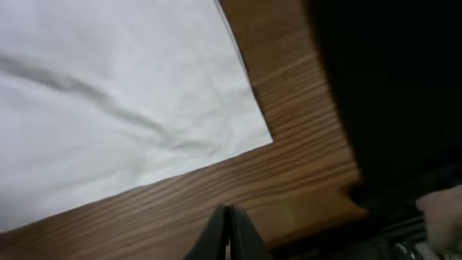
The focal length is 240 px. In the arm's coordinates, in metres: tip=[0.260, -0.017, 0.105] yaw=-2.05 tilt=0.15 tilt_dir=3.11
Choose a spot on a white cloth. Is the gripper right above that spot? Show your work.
White cloth: at (128, 107)
Spot straight below the gripper: (220, 92)
Gap right in the picture ≈ -0.080 m
Gap up in the picture ≈ -0.013 m
Picture right, in the arm's axes = (cos(yaw), sin(yaw)) = (cos(-2.05), sin(-2.05)) = (-0.461, -0.887)
Picture up, in the arm's axes = (-sin(yaw), cos(yaw)) = (0.887, -0.461)
Move = gap right × picture right + gap up × picture up = -0.080 × (-0.461, -0.887) + (-0.013) × (0.887, -0.461) = (0.025, 0.077) m
Goal = tip + move = (0.260, -0.017) + (0.025, 0.077) = (0.285, 0.060) m
Distance to move = √(0.025² + 0.077²) = 0.081 m
Lined up (within 0.02 m)? 0.081 ≥ 0.02, so no
